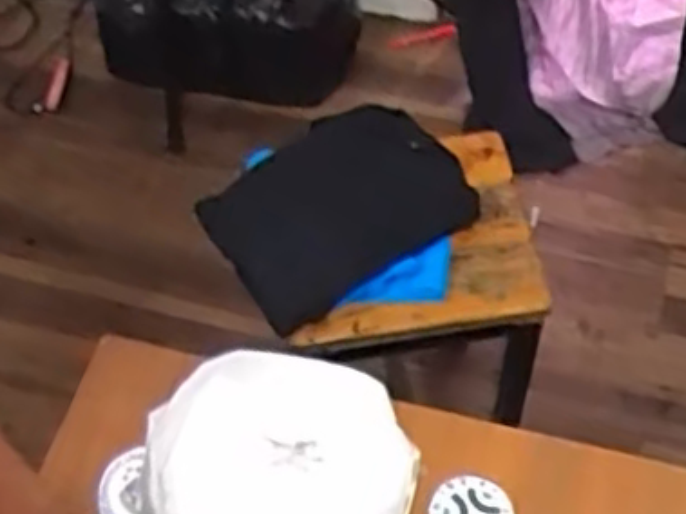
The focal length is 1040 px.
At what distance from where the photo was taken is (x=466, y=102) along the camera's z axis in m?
2.10

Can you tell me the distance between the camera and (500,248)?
120.5 centimetres

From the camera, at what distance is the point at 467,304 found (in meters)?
1.16

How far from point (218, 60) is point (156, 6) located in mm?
155

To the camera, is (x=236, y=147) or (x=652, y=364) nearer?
(x=652, y=364)

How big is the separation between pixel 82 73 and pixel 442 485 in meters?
1.65

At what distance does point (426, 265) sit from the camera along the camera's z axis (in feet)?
3.95

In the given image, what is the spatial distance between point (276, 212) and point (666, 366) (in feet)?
2.72

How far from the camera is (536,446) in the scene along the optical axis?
2.576 ft

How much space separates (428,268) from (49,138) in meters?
1.18

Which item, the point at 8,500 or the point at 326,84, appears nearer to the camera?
the point at 8,500

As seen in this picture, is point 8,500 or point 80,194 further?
point 80,194

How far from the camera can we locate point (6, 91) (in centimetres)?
214.9

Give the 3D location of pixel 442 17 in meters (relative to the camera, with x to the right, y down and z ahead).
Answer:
(0.206, -0.497, 2.143)

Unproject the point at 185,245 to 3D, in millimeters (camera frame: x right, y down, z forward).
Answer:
(-283, -21, 1874)

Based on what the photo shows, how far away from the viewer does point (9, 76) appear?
7.113 ft

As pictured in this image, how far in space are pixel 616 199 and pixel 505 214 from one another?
77.4 centimetres

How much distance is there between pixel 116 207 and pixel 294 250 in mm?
893

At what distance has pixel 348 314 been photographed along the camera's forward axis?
45.60 inches

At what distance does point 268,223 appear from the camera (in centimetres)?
120.9

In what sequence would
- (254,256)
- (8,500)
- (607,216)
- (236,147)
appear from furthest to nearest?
(236,147) → (607,216) → (254,256) → (8,500)

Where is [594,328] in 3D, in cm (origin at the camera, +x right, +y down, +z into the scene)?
(42.4, 12.0, 176.3)

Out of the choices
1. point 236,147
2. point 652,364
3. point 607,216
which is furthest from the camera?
point 236,147
